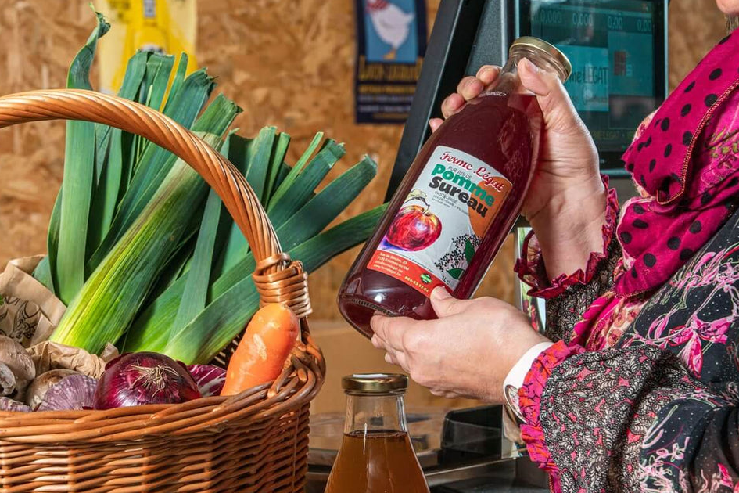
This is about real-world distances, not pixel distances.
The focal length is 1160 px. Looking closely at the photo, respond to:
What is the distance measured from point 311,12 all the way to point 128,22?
553 mm

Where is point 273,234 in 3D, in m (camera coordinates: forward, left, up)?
(0.95, 0.08, 0.01)

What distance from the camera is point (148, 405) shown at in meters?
0.77

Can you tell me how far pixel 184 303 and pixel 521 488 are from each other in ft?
1.34

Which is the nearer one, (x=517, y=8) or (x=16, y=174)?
(x=517, y=8)

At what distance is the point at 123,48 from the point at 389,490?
1.92 meters

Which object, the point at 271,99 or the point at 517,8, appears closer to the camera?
the point at 517,8

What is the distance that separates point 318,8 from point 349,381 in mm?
2240

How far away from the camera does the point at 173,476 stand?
32.0 inches

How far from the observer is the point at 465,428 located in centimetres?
129

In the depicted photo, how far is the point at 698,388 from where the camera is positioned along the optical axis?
0.73 m

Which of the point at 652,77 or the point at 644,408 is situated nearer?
the point at 644,408

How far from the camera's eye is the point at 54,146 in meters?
2.56

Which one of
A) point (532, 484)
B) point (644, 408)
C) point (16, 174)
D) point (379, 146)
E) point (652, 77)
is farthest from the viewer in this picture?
point (379, 146)

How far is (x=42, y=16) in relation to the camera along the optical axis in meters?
2.52

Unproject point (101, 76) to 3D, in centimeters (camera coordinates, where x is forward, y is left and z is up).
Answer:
(260, 61, 39)

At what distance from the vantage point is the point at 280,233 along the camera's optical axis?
1164 millimetres

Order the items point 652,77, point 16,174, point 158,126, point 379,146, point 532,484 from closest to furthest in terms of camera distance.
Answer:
point 158,126 < point 532,484 < point 652,77 < point 16,174 < point 379,146

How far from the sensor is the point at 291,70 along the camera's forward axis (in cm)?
298

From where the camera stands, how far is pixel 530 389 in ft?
2.60

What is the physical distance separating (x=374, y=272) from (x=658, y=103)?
71 cm

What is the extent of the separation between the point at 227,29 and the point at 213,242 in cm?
178

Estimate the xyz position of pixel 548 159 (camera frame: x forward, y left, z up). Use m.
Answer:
(1.18, -0.18, 0.09)
